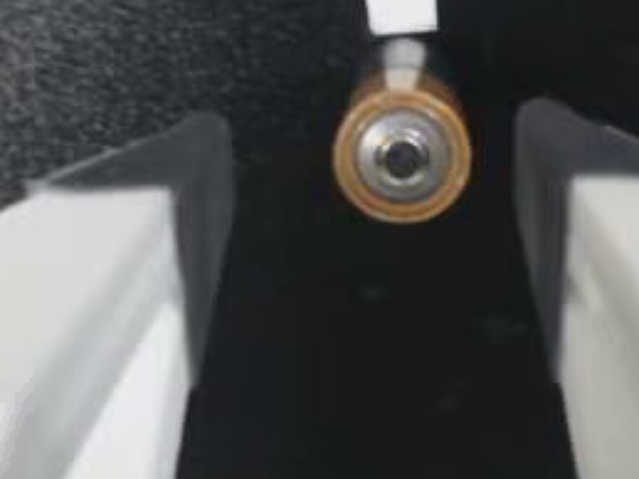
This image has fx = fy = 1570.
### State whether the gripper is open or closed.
The gripper is open.

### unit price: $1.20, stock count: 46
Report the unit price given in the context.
The unit price is $1.20.

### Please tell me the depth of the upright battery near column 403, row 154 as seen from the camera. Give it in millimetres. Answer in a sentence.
I'd say 122 mm.

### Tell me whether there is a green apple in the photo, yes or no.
No, there is no green apple in the photo.

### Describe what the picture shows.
A gripper's two white fingers with grey tips are spread apart over a dark surface, with a copper-coloured cylindrical object that looks like a battery near the top between them.

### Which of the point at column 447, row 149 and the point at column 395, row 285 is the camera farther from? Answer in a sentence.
That would be the point at column 395, row 285.

